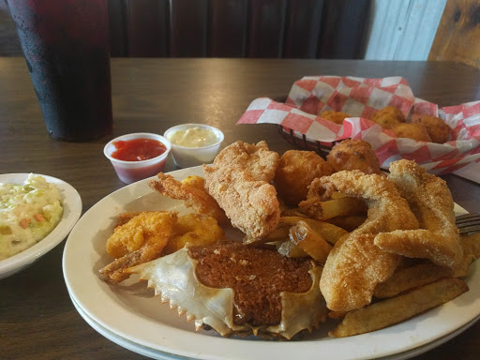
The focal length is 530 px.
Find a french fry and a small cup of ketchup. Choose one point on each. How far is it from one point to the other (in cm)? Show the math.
French fry: at (399, 307), depth ≈ 31.5 cm
Small cup of ketchup: at (137, 156), depth ≈ 51.0 cm
Difference in the image plane ≈ 22.0 cm
Depth difference = 51.0 − 31.5 = 19.5 cm
Distance = √(difference in the image plane² + depth difference²) = √(22.0² + 19.5²) = 29.4 cm
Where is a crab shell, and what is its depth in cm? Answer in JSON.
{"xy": [220, 300], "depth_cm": 31.4}
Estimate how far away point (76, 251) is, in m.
0.355
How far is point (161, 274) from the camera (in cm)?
33.9
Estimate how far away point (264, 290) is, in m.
0.319
